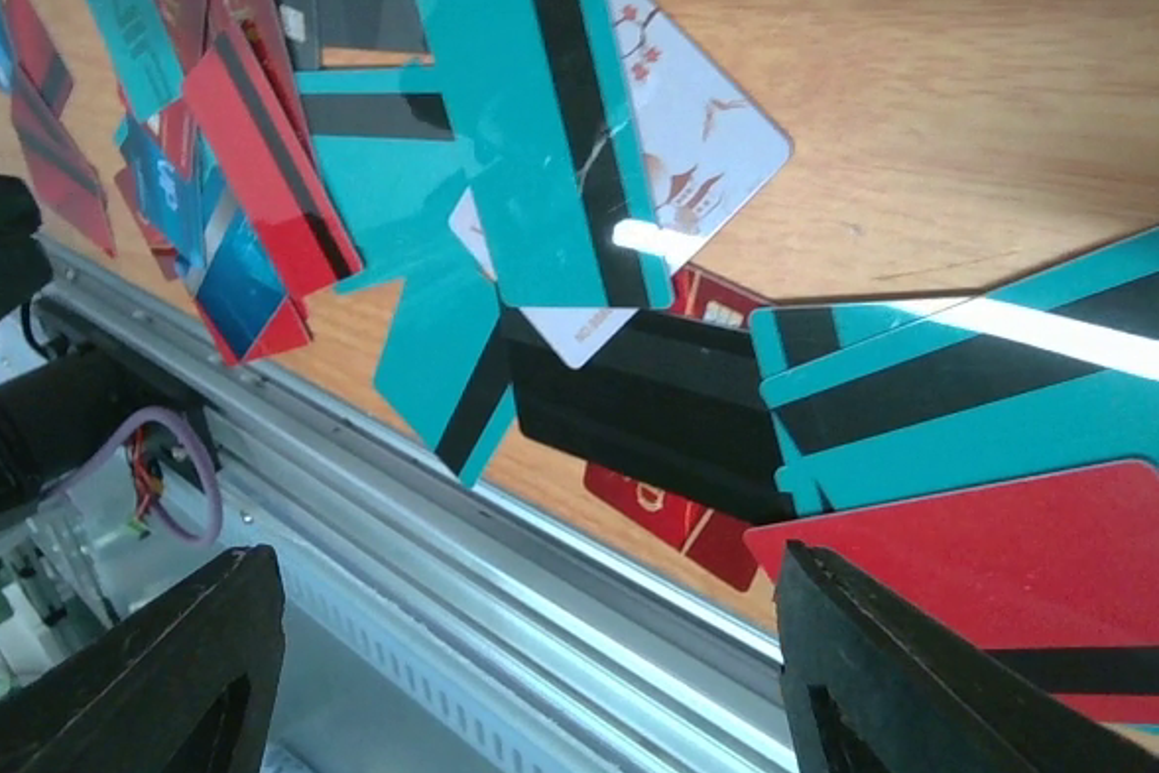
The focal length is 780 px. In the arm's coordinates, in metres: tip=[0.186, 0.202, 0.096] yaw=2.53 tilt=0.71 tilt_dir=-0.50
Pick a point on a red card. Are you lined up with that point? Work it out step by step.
Red card: at (235, 103)
Spot straight below the gripper: (818, 315)
Error right in the picture ≈ -0.196 m
Error up in the picture ≈ 0.010 m
Picture right, in the arm's axes = (cos(yaw), sin(yaw)) = (cos(2.53), sin(2.53)) = (-0.819, 0.574)
Picture up, in the arm's axes = (-sin(yaw), cos(yaw)) = (-0.574, -0.819)
Move = error right · picture right + error up · picture up = -0.196 · (-0.819, 0.574) + 0.010 · (-0.574, -0.819) = (0.155, -0.121) m
Goal = tip + move = (0.186, 0.202) + (0.155, -0.121) = (0.341, 0.081) m
Distance to move = √(0.155² + (-0.121)²) = 0.197 m
Lined up (within 0.02 m)? 0.197 ≥ 0.02, so no
